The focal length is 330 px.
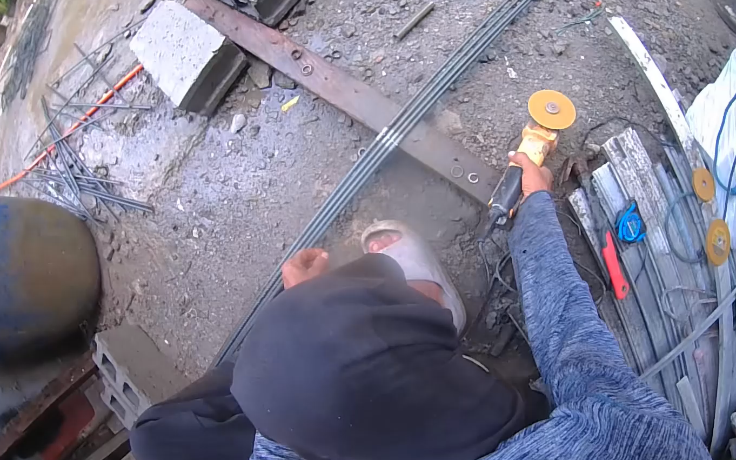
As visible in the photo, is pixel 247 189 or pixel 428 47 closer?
pixel 428 47

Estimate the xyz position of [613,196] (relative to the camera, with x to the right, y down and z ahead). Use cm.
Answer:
(51.7, -6.8, 56.2)

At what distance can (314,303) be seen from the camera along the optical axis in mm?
190

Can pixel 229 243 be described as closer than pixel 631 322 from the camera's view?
No

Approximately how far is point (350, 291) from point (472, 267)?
526mm

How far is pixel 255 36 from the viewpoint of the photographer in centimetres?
67.6

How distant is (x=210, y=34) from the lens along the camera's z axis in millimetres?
602

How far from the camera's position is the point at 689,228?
499 millimetres

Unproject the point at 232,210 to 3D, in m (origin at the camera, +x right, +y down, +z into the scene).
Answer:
(-0.338, -0.046, 0.778)

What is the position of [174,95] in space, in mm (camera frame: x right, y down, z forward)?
(-453, -298, 623)

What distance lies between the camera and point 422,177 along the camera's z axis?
682mm

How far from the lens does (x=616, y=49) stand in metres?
0.584

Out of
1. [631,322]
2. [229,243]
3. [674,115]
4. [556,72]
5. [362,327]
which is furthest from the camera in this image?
[229,243]

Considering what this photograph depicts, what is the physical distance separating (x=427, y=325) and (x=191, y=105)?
0.783 m

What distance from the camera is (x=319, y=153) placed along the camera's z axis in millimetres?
741

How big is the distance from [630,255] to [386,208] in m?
0.550

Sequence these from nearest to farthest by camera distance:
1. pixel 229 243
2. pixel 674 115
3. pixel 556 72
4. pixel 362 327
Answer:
1. pixel 362 327
2. pixel 674 115
3. pixel 556 72
4. pixel 229 243

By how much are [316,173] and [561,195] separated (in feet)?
1.825

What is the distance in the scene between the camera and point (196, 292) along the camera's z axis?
2.621 feet

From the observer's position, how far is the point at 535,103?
1.808 feet

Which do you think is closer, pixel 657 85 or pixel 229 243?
pixel 657 85

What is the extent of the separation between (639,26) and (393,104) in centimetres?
74.7

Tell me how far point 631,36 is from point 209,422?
1.088 metres
